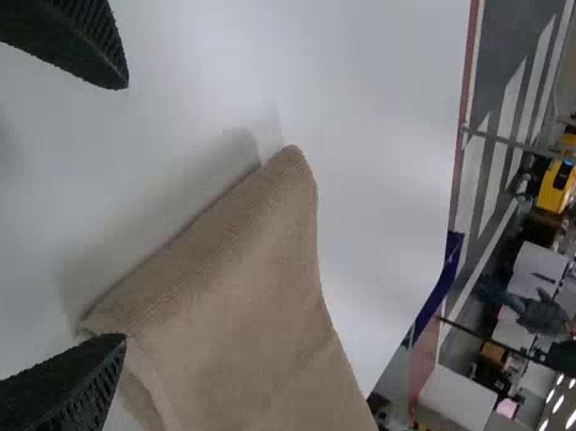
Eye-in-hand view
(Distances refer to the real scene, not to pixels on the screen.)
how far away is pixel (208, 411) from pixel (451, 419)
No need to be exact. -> approximately 6.6 meters
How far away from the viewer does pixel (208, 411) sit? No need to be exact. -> approximately 0.3 meters
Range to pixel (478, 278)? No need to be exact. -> approximately 7.2 meters
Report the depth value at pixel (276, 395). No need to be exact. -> approximately 0.4 meters
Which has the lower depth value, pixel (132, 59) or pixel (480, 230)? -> pixel (132, 59)
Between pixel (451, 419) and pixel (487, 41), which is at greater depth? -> pixel (451, 419)
